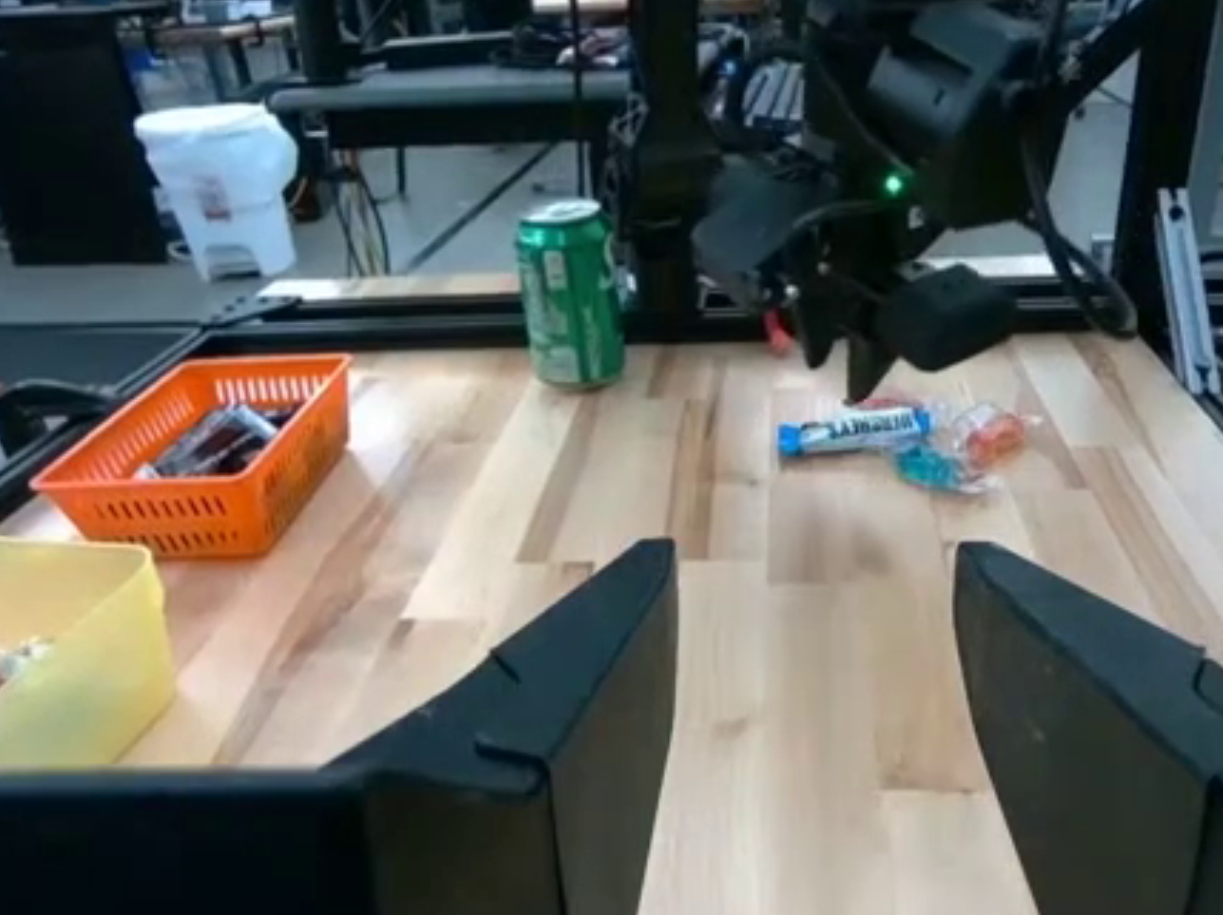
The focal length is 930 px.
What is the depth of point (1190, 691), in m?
0.069
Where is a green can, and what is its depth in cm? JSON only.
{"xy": [565, 238], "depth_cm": 60.0}
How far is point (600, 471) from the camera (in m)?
0.554
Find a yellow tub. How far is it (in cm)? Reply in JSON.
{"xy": [1, 591], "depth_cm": 40.2}
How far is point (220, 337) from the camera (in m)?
0.732
